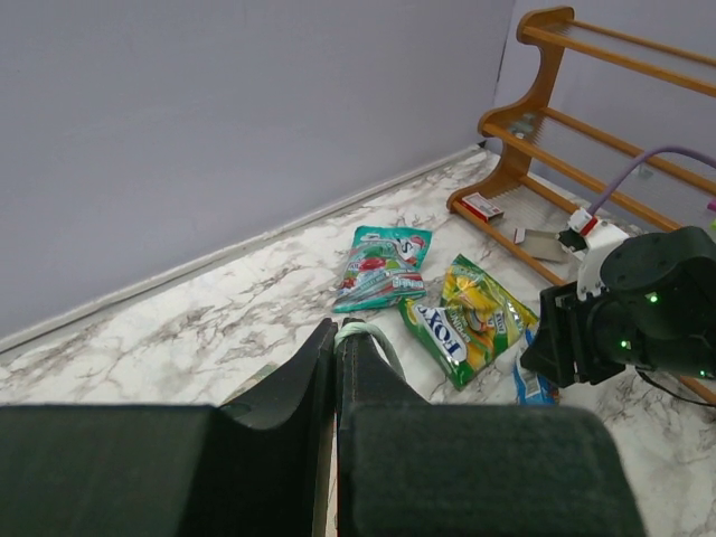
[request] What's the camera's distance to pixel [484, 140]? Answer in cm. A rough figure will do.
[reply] 98
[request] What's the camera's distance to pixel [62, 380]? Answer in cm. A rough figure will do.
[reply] 53
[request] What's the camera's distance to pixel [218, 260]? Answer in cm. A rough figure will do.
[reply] 69
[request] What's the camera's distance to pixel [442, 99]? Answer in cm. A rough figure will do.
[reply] 84
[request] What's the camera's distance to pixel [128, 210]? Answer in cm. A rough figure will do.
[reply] 58
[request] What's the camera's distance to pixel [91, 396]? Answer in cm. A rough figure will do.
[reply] 51
